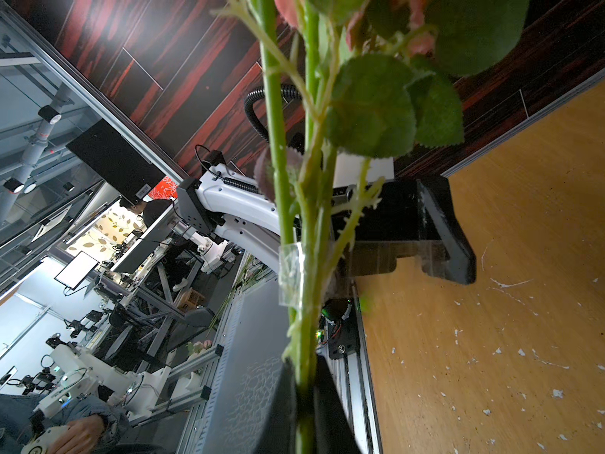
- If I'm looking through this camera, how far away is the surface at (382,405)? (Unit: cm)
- approx. 41.6 cm
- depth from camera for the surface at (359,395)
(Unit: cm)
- approx. 44.9 cm
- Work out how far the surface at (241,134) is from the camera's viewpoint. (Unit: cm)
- approx. 70.0 cm
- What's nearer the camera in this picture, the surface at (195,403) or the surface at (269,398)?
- the surface at (269,398)
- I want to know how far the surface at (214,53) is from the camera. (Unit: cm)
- approx. 60.0 cm
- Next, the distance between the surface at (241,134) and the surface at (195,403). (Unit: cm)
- approx. 74.6 cm
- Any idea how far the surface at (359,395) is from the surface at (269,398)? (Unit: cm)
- approx. 23.4 cm
